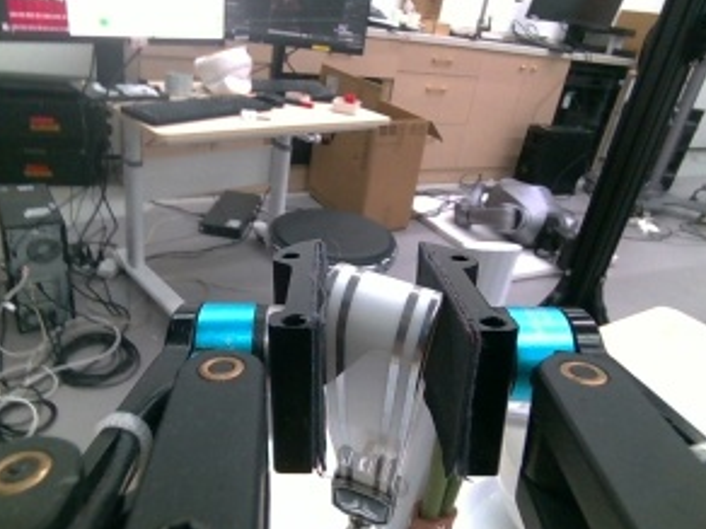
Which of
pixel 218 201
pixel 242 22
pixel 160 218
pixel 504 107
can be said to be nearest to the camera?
pixel 242 22

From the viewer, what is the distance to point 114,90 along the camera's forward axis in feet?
4.645

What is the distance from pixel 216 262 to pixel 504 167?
7.492 feet

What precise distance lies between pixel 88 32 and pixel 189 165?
0.571 meters

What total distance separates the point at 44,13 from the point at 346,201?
4.991ft

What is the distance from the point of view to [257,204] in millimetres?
2468

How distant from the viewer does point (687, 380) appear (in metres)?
0.615

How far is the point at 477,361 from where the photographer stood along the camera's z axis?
0.080 metres

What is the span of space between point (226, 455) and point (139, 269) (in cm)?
179.9

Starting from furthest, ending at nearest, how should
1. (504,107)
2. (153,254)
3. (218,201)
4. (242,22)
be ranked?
1. (504,107)
2. (218,201)
3. (153,254)
4. (242,22)

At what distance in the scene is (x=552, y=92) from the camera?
11.407ft

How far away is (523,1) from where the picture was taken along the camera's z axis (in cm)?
345.8

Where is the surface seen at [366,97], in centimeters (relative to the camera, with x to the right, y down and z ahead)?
(5.3, -73.5, 231.8)

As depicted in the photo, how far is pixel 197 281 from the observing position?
184.6 centimetres

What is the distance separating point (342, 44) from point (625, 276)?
5.362 ft

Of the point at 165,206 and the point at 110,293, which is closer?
the point at 110,293

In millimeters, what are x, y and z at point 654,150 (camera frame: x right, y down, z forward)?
(758, -288, 1371)

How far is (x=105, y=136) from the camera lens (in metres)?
2.417

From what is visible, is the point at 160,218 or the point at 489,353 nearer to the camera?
the point at 489,353

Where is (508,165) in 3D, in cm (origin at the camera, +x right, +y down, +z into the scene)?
(103.1, -66.2, 357.4)

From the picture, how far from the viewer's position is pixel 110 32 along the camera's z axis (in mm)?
1326

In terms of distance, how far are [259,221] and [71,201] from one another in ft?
2.806

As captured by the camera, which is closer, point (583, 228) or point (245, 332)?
point (245, 332)
